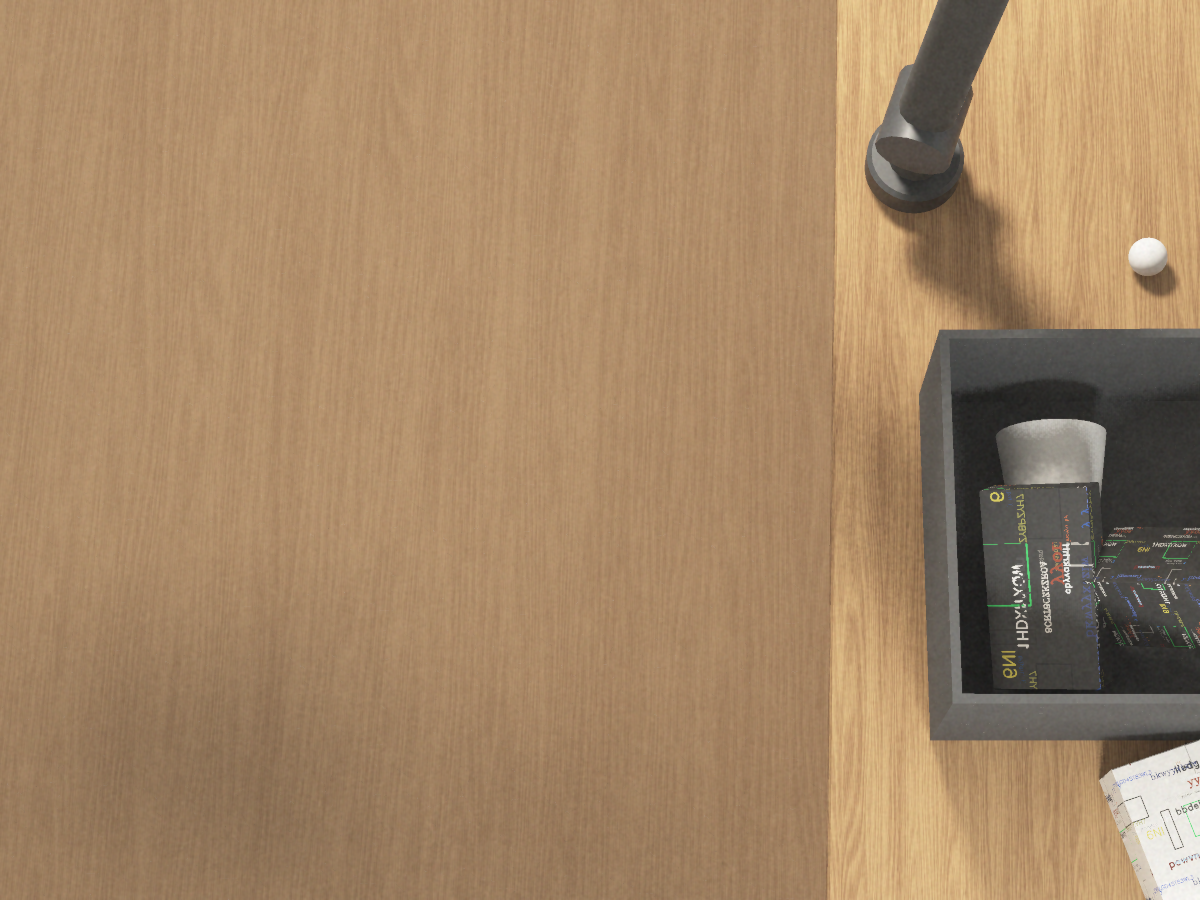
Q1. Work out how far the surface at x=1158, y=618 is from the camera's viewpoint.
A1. 1.87 m

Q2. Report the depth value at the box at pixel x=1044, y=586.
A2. 1.90 m

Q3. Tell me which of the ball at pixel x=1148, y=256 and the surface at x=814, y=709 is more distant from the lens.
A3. the surface at x=814, y=709

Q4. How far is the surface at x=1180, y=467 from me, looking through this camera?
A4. 2.02 m

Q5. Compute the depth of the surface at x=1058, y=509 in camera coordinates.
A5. 1.89 m

